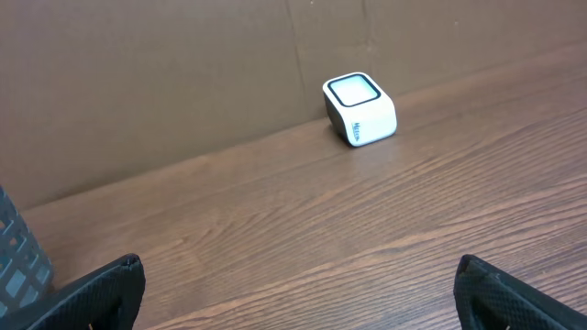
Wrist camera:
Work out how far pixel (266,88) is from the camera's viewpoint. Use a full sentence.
Along the camera's viewing axis, pixel (266,88) is 0.599 meters out.
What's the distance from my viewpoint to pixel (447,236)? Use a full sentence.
Relative to the camera, pixel (447,236) sits at a depth of 0.304 meters.
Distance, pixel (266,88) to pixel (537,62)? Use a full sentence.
Between pixel (266,88) and pixel (537,62), the distance is 0.584 meters.
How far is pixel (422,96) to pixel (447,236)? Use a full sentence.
Between pixel (422,96) and pixel (447,236), the distance is 0.397 meters.
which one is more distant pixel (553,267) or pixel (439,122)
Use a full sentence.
Of pixel (553,267) and pixel (439,122), the more distant from the viewpoint is pixel (439,122).
